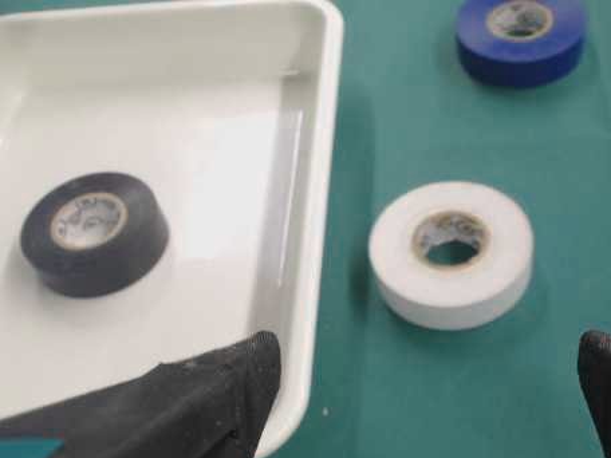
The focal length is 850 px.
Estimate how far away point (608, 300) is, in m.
0.39
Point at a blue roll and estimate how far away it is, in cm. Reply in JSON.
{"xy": [516, 43], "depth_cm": 47.5}
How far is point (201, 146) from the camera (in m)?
0.47
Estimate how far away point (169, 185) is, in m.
0.46
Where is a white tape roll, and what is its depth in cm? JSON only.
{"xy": [462, 295], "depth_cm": 37.6}
